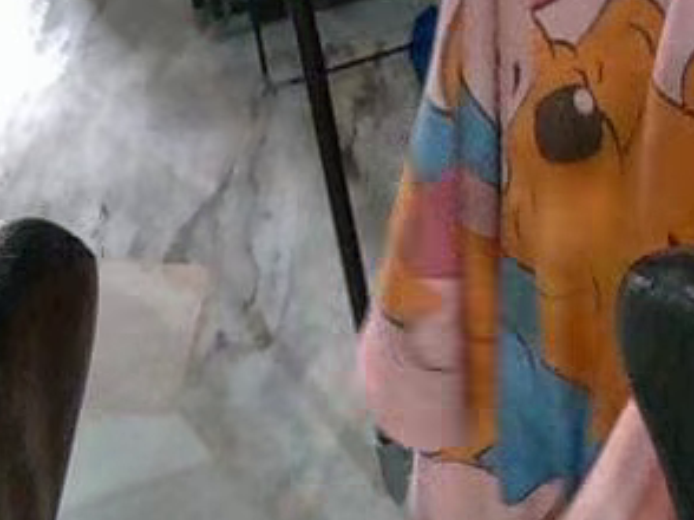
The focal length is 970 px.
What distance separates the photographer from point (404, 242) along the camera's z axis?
0.433 meters

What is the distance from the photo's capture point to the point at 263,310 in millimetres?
1005

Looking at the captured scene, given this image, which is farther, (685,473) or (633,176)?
(633,176)

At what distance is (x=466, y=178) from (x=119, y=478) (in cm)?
60.7

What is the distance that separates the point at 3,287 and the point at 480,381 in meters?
0.374

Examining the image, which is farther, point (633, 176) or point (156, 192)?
point (156, 192)

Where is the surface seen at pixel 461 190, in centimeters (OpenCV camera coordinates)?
(4.7, -3.0, 40.3)

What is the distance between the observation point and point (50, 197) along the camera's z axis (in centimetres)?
113.9

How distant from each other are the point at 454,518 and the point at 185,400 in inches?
20.20

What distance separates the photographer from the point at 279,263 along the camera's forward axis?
1047mm

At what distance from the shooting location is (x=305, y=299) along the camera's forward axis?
3.323 feet

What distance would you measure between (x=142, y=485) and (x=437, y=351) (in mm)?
531

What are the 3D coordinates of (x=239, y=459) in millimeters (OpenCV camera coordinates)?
(-102, 185, 896)

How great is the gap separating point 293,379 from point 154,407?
140 mm

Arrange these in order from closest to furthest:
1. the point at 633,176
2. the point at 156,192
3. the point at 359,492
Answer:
the point at 633,176, the point at 359,492, the point at 156,192

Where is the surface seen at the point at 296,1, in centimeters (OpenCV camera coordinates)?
(-3.7, -18.7, 68.2)

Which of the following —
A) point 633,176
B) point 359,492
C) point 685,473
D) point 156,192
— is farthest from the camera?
point 156,192

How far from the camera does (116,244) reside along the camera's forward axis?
1.085 m

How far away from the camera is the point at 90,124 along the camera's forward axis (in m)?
1.229

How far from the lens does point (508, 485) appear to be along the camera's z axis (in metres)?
0.422

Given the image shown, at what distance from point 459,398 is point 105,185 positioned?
79.7 centimetres

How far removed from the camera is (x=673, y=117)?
0.957 feet
